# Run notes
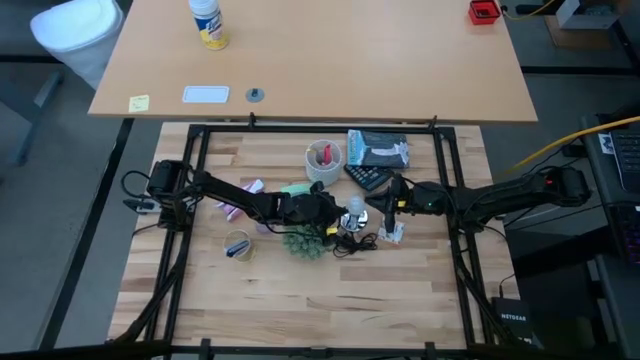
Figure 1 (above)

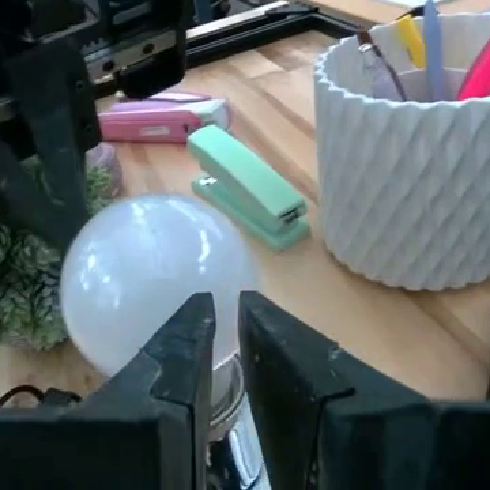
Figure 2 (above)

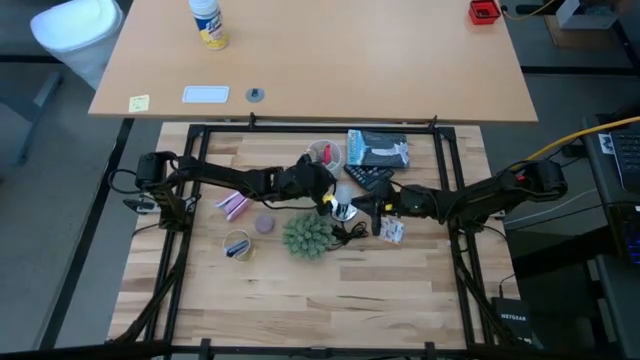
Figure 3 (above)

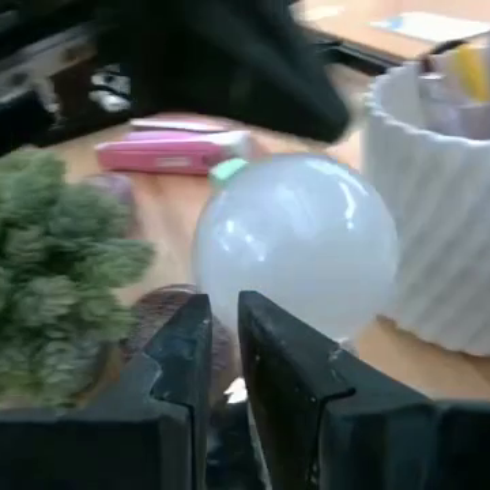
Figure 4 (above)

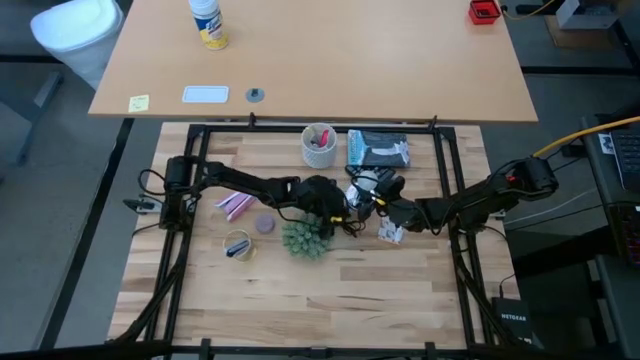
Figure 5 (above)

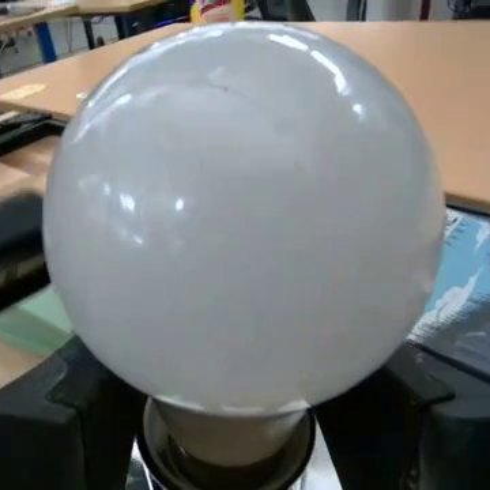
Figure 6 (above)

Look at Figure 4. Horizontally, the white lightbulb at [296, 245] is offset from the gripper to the right.
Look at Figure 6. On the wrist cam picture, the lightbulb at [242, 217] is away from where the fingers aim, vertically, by 1.5 inches up.
